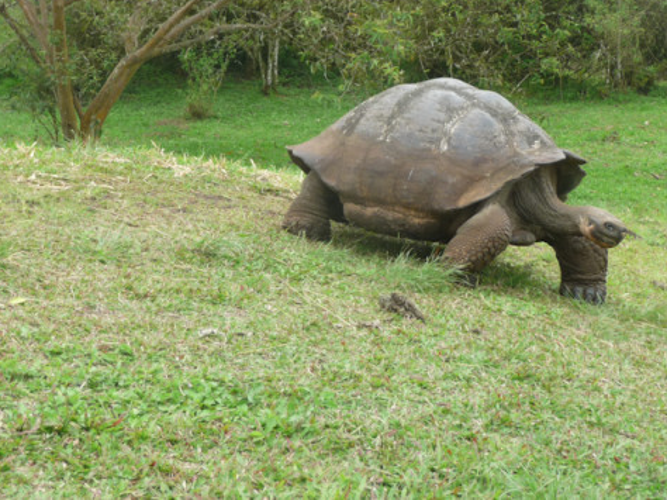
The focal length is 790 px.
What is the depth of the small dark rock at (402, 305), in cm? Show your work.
Edge pixels: (378, 302), (425, 316)
Physical size ~ 22.5 cm
Size in the image = sqrt((425 - 378)**2 + (316 - 302)**2) = 49 px
Depth = focal length * physical size / size in the image = 790 * 22.5 / 49 = 362.8 cm
